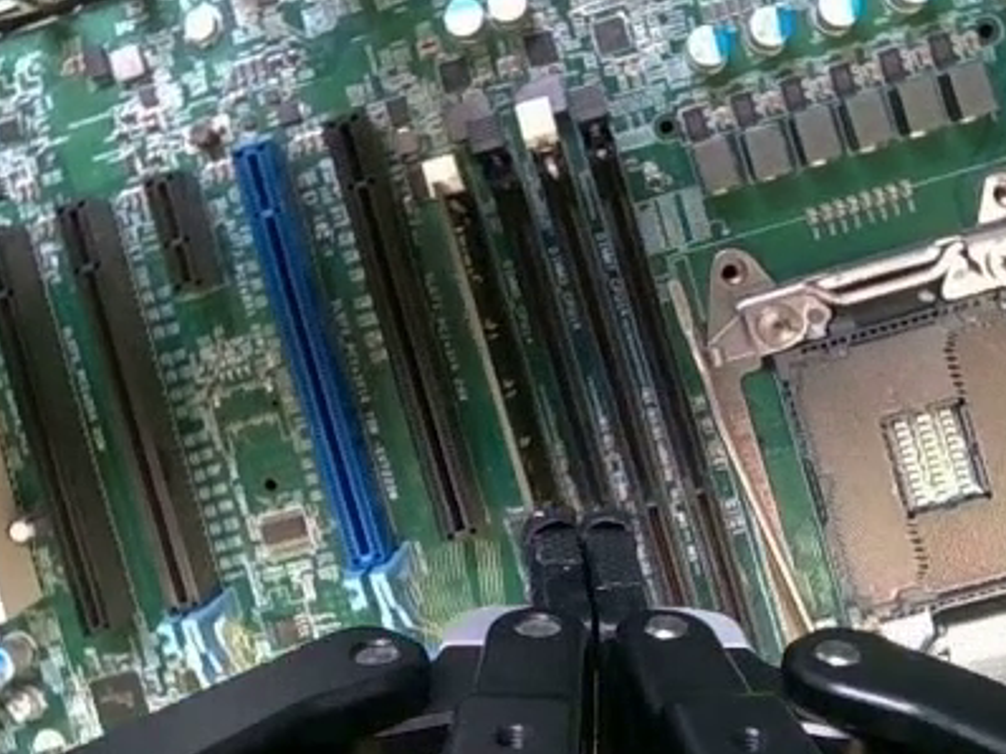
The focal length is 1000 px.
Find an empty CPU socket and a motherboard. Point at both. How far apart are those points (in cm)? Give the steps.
Empty CPU socket: pixel (936, 461), depth ≈ 20.0 cm
Motherboard: pixel (653, 110), depth ≈ 20.6 cm
Gap in the image plane ≈ 9.1 cm
Depth gap = 20.6 - 20.0 = 0.6 cm
Distance = √(gap in the image plane² + depth gap²) = √(9.1² + 0.6²) = 9.1 cm
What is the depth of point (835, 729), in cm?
9.8
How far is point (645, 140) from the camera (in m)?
0.206
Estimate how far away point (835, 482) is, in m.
0.201
